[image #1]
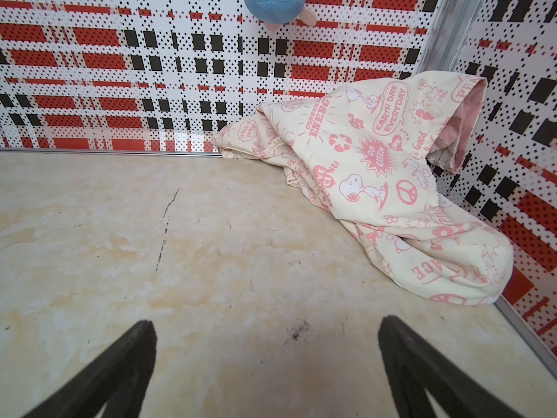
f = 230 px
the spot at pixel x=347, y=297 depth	0.242 metres
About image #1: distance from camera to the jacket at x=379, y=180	0.294 metres
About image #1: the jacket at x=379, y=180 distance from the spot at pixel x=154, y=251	0.279 metres
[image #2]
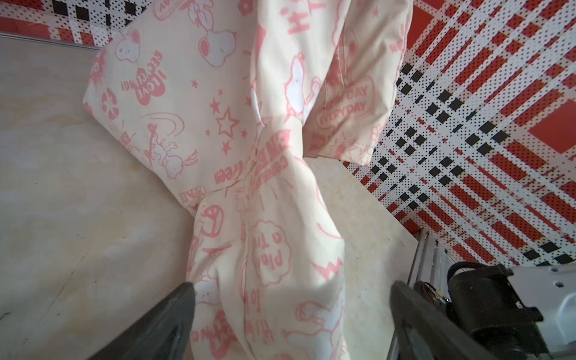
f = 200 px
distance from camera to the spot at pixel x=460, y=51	0.438 metres
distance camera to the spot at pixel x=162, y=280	0.215 metres
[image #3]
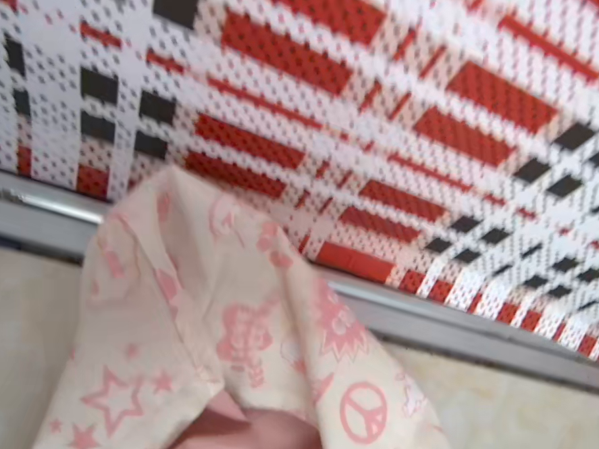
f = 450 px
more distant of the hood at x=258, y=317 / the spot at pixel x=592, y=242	the spot at pixel x=592, y=242
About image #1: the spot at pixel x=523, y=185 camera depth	0.299 metres
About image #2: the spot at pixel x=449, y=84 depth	0.461 metres
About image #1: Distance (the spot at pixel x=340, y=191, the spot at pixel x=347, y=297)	0.112 metres
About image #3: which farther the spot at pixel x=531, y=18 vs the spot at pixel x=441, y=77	the spot at pixel x=441, y=77
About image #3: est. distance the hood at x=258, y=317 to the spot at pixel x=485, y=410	0.212 metres
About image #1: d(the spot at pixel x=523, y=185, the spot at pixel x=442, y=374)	0.344 metres
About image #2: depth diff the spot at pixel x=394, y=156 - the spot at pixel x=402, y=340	0.481 metres
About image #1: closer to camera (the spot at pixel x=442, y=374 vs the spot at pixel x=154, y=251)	the spot at pixel x=442, y=374
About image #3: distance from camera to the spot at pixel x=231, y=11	0.232 metres
